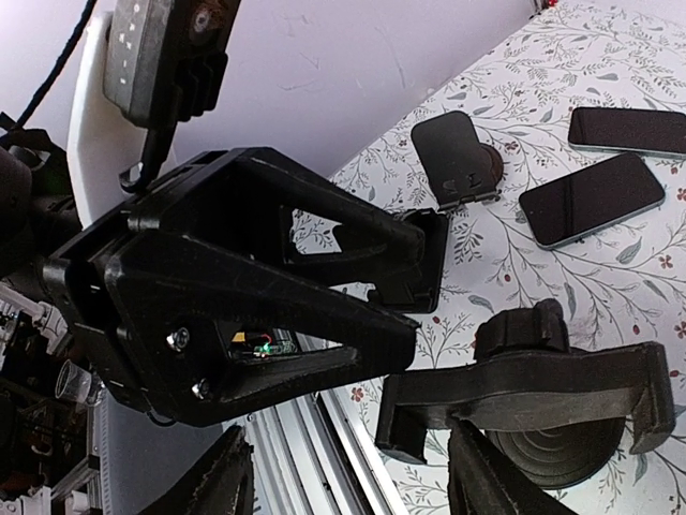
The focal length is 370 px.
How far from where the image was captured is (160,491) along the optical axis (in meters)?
0.40

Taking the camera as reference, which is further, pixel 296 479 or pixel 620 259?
pixel 296 479

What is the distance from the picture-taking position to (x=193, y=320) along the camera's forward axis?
9.2 centimetres

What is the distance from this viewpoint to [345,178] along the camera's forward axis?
53.0 cm

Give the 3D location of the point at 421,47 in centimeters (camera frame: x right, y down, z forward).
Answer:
(13.4, -35.5, 54.9)

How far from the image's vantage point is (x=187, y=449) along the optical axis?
41.7cm

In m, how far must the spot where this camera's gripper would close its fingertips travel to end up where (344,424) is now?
0.26

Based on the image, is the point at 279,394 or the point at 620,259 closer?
the point at 279,394

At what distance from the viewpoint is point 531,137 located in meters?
0.38

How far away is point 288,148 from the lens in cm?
57.9

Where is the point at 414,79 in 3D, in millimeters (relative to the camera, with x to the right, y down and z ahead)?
(123, -306, 582)

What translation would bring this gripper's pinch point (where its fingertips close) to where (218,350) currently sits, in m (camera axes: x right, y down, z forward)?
(-0.040, -0.023, 0.012)

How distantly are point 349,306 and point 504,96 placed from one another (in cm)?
47.5

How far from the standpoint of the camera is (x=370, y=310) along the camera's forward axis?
9.0 centimetres

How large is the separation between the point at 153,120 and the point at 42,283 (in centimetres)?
10.2

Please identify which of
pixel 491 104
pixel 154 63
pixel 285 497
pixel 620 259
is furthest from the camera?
pixel 491 104

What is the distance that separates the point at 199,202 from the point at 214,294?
1.87 inches

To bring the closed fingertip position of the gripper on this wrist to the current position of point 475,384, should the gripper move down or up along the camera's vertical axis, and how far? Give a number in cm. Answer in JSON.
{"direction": "up", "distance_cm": 2.1}

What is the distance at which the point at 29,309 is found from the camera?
0.87 meters

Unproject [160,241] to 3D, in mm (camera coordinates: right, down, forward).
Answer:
(-47, -3, 85)

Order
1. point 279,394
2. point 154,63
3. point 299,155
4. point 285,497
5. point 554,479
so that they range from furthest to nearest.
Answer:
point 299,155, point 285,497, point 554,479, point 279,394, point 154,63

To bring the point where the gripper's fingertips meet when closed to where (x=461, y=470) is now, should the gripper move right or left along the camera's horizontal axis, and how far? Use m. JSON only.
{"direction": "right", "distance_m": 0.029}

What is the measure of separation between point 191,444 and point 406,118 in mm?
564

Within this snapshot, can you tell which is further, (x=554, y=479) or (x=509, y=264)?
(x=509, y=264)

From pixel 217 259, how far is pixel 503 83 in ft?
1.69

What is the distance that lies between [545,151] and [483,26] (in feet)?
1.21

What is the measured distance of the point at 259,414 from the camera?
38.4 cm
